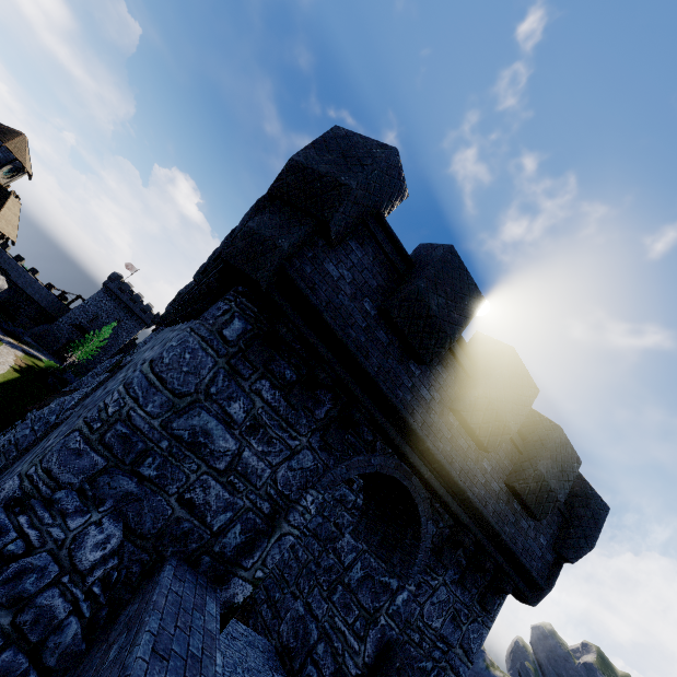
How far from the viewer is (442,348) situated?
20.7ft

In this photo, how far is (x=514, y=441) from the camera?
7.90 metres

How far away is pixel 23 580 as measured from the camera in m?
3.83

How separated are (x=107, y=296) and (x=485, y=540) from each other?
240 feet

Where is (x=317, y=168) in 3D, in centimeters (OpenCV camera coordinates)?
(-33, -268, 548)

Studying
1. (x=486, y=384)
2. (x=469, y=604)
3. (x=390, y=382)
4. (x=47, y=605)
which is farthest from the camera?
(x=469, y=604)

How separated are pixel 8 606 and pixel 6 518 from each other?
894 mm

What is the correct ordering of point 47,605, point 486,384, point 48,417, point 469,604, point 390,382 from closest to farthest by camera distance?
point 47,605 < point 390,382 < point 486,384 < point 469,604 < point 48,417

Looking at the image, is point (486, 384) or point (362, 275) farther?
point (486, 384)

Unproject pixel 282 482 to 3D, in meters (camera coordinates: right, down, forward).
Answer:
(-0.92, 2.38, 5.81)

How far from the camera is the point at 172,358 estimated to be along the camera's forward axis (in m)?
5.07

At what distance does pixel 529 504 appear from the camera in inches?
309

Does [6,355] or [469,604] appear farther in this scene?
[6,355]

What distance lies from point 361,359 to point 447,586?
5721 mm

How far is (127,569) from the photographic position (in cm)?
473

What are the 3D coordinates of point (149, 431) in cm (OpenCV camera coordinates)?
(-262, 128, 484)

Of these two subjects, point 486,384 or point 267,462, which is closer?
point 267,462

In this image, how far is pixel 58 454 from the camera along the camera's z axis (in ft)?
14.6

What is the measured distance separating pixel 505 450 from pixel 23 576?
825 cm

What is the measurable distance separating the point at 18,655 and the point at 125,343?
73.8 metres

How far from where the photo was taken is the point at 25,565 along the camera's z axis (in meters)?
3.88

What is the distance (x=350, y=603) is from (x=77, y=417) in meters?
6.48

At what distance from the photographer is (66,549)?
4.15 meters
